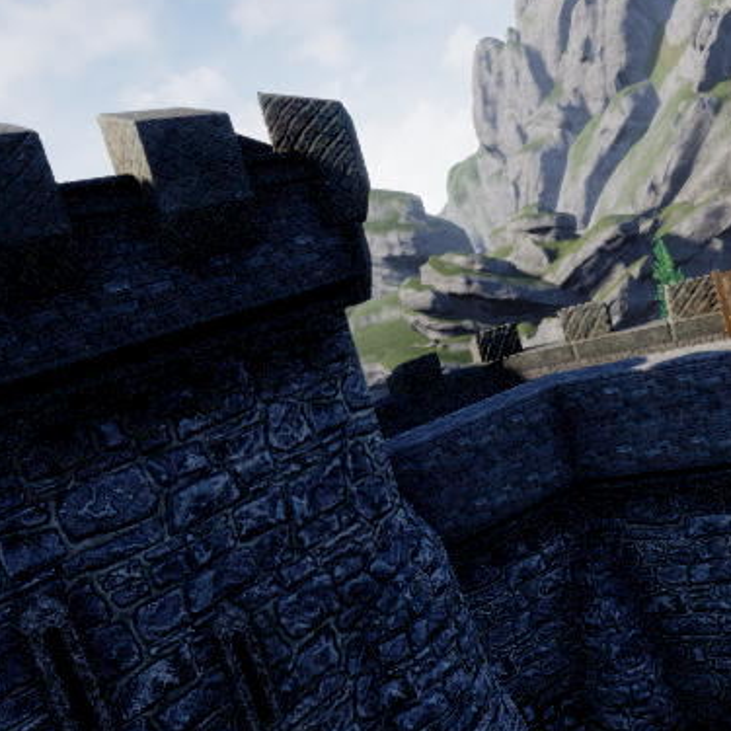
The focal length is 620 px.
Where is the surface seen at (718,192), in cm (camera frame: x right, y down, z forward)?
(4156, -2047, 7334)

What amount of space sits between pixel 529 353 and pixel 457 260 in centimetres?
5627

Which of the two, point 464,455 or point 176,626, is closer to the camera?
point 176,626

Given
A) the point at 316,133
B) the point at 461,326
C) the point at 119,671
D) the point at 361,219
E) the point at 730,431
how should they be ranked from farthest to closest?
the point at 461,326 → the point at 730,431 → the point at 361,219 → the point at 316,133 → the point at 119,671

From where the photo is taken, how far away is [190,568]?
9.00 metres

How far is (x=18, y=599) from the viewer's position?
304 inches

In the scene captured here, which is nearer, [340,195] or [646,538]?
[340,195]

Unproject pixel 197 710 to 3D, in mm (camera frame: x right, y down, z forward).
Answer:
(-2406, 4944, 8974)

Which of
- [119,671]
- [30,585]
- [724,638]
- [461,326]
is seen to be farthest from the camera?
[461,326]

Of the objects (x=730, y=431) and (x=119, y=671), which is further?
(x=730, y=431)

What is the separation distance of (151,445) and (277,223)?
378 cm

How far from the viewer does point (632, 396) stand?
48.0 ft

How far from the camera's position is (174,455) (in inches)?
352

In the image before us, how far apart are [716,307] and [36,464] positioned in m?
17.1

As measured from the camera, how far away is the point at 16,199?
7.00 metres

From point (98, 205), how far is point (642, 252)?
73459mm

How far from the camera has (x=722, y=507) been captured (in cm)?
1501

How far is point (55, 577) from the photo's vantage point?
7968 millimetres

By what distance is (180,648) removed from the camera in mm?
8868

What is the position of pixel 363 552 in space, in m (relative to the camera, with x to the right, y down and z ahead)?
(-0.04, 3.24, 10.82)

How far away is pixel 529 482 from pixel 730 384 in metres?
4.92

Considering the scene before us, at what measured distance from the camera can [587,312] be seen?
18.6 metres

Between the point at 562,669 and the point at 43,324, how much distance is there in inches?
591
